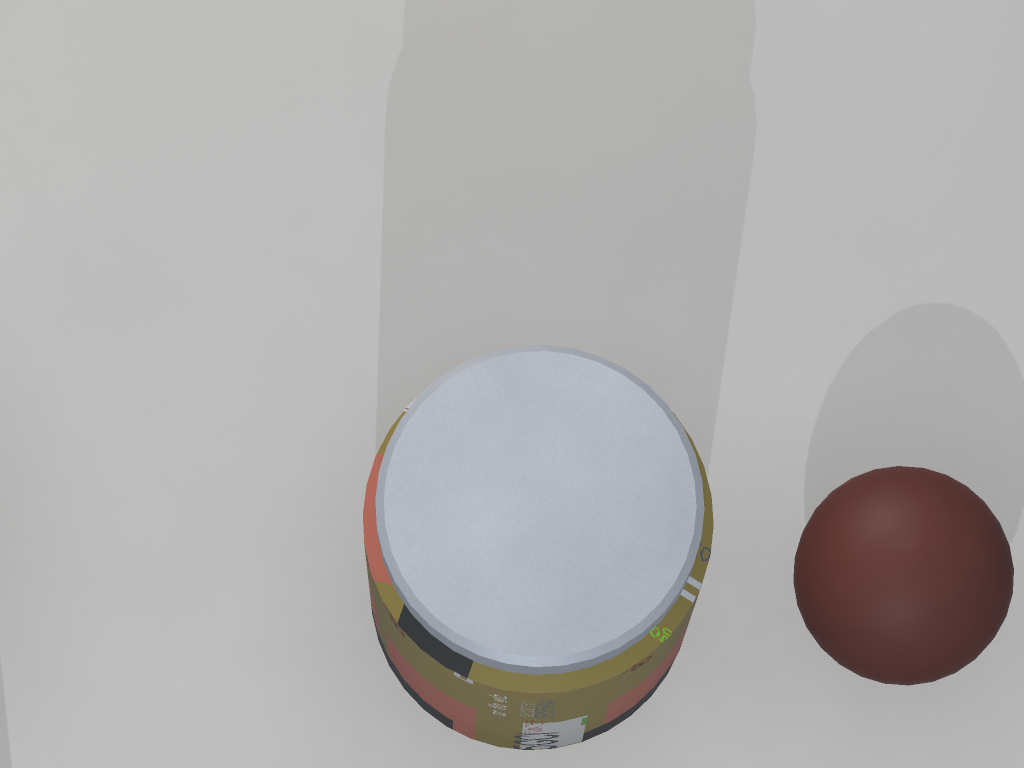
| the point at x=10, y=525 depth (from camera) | 102.5 cm |
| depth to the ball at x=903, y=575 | 96.8 cm |
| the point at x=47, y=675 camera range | 101.5 cm |
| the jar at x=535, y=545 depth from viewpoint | 90.4 cm |
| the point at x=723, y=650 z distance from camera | 102.0 cm |
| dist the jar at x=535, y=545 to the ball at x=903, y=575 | 11.3 cm |
